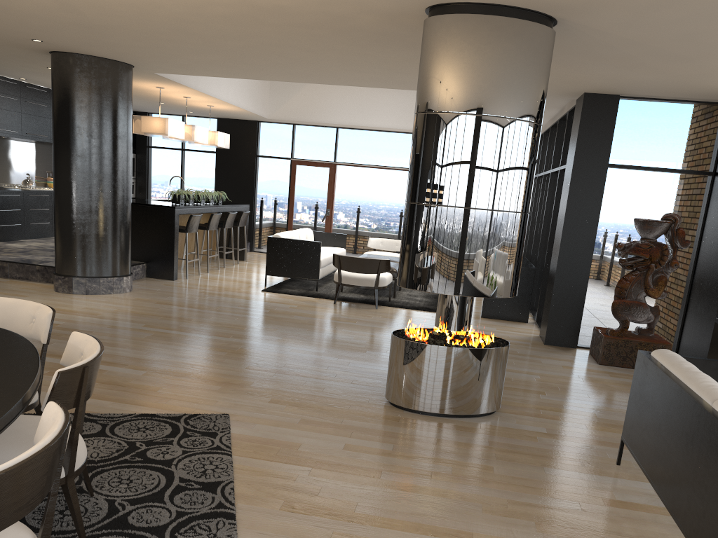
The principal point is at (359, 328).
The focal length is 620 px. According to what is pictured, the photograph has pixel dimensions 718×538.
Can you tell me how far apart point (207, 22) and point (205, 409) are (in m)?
3.11

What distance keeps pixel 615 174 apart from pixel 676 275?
131cm

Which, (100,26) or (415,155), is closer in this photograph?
(415,155)

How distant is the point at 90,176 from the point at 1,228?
3571 millimetres

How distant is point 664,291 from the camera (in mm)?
6370

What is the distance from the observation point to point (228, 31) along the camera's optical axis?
520 centimetres

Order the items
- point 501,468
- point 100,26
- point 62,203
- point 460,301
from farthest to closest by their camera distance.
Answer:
point 62,203, point 100,26, point 460,301, point 501,468

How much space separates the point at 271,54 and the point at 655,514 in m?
5.14

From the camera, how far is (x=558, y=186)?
313 inches

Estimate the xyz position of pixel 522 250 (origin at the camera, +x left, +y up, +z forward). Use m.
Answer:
(-1.16, 0.55, 4.38)

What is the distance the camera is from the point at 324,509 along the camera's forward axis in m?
3.04

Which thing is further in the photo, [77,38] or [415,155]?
[77,38]

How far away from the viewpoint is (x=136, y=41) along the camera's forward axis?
5.97 metres

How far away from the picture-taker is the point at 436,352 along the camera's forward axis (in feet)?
14.2

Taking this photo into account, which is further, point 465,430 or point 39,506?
point 465,430

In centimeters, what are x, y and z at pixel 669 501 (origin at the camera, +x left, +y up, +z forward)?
(-149, -83, 296)

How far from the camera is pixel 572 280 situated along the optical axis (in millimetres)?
6880

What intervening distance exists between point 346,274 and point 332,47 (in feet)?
11.0

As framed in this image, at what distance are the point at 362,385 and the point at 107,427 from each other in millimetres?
2007

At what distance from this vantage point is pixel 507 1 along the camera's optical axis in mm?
3774

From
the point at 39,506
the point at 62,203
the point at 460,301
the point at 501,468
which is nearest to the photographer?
the point at 39,506

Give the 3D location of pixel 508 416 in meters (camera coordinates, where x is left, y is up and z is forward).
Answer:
(-1.11, -0.66, 4.60)

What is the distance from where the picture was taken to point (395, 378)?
4512 millimetres
